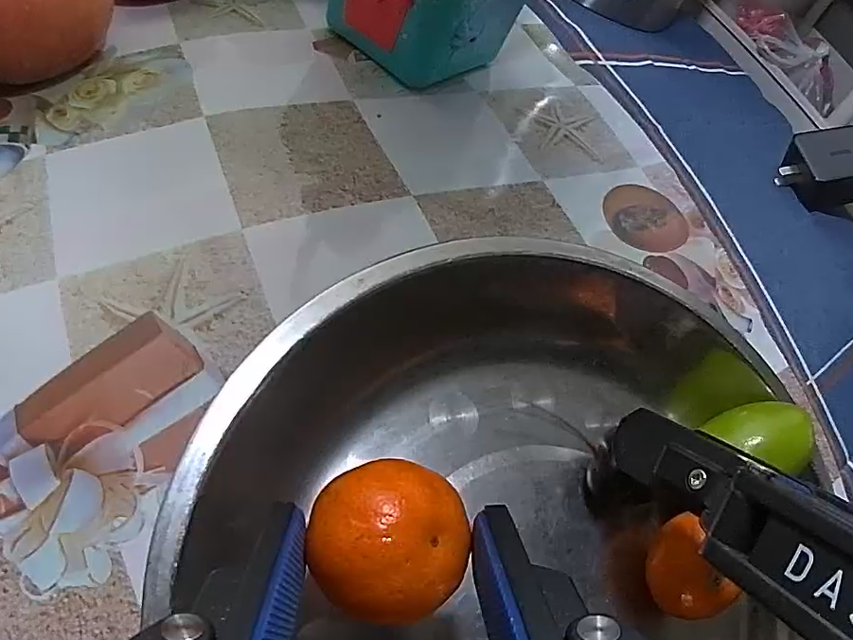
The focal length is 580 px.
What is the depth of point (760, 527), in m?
0.085
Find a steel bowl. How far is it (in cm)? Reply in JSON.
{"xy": [279, 363], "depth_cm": 14.7}
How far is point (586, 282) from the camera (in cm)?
18.8
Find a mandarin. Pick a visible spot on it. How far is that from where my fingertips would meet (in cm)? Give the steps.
Where the fingertips would meet: pixel (381, 516), depth ~ 13.1 cm
Mandarin: pixel (388, 540), depth ~ 11.0 cm
Ahead = object depth - fingertip depth = 11.0 - 13.1 = -2.1 cm
Right of the fingertips ~ 0.1 cm
Down from the fingertips ~ -0.1 cm
Distance = sqrt(ahead**2 + right**2 + down**2) = sqrt((-2.1)**2 + 0.1**2 + (-0.1)**2) = 2.1 cm
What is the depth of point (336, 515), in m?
0.115
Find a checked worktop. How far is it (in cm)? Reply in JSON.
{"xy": [109, 192], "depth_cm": 19.2}
